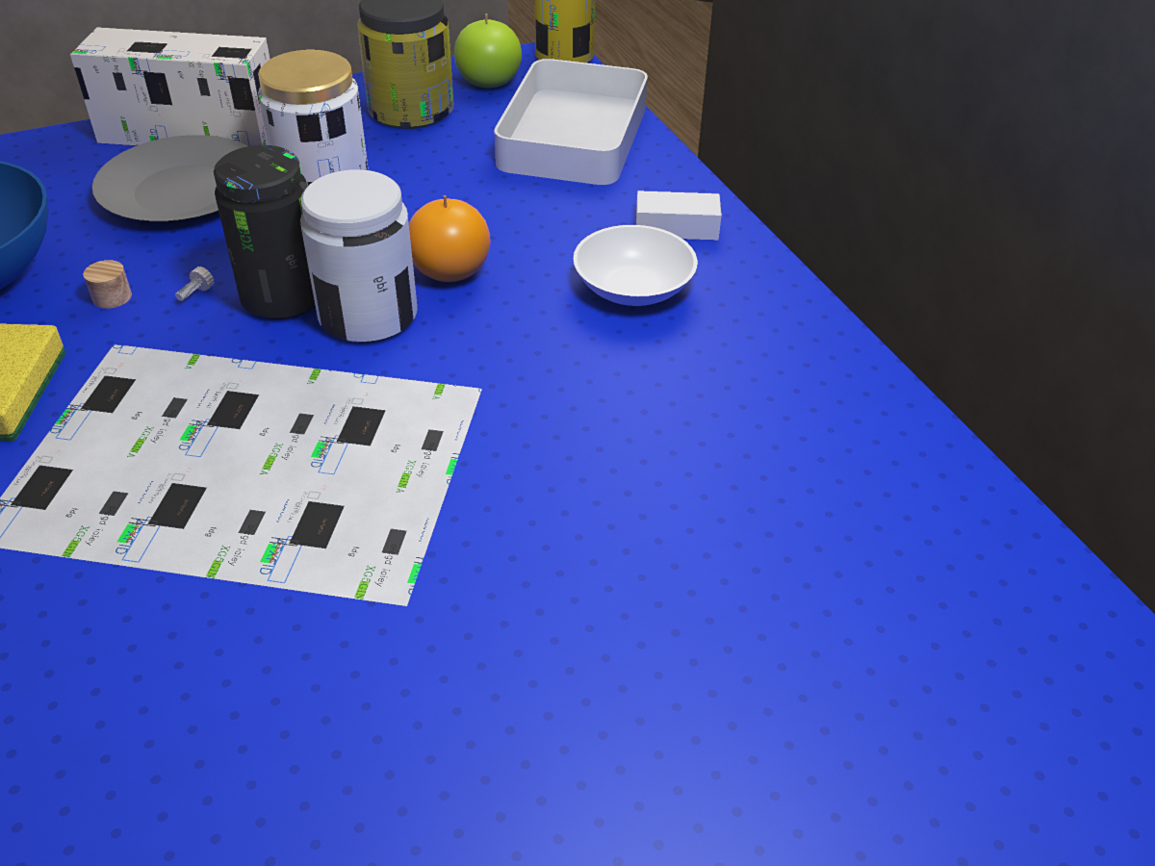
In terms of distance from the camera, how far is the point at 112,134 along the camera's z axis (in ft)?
3.613

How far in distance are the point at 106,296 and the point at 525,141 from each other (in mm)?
399

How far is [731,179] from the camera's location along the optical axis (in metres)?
1.444

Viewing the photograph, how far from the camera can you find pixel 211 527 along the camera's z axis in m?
0.744

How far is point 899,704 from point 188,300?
0.638 metres

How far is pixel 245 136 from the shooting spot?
108.7cm

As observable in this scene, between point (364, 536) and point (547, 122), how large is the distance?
1.881ft

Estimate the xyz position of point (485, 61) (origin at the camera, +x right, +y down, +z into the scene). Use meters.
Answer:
(-0.096, -0.387, 1.163)

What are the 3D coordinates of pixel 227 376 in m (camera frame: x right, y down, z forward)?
(-0.268, -0.043, 0.856)

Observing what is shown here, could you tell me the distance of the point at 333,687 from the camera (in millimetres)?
656

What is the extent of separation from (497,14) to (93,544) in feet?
3.427

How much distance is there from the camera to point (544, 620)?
27.29 inches

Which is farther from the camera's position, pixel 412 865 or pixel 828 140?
pixel 828 140

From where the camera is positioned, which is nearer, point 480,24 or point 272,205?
point 272,205

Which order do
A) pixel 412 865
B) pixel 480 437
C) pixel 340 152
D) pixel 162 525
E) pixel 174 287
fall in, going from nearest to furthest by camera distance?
1. pixel 412 865
2. pixel 162 525
3. pixel 480 437
4. pixel 174 287
5. pixel 340 152

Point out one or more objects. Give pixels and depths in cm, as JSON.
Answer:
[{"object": "jar", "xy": [406, 62], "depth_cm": 108.6}, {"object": "box", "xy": [170, 85], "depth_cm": 105.8}]

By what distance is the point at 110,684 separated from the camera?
0.655 meters

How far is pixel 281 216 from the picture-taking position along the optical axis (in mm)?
843
